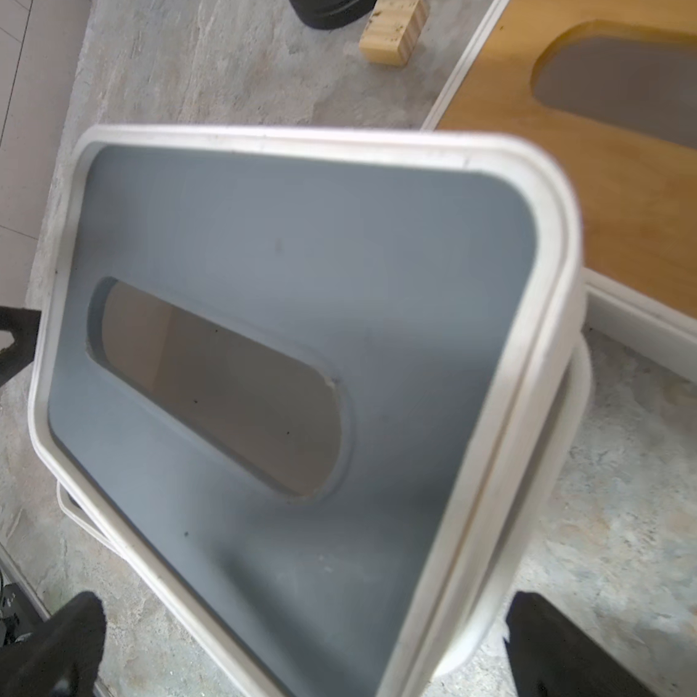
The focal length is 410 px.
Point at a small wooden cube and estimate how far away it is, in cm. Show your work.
Pixel: (400, 10)
Edge pixels: (370, 17), (418, 37)
Size in pixels = sqrt((418 - 370)^2 + (37 - 17)^2) = 52 px
Real size: about 3.3 cm
Depth = focal length * real size / size in pixels = 410 * 3.3 / 52 = 26.0 cm
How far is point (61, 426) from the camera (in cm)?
16.9
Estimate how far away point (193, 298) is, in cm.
12.2
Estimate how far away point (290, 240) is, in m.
0.101
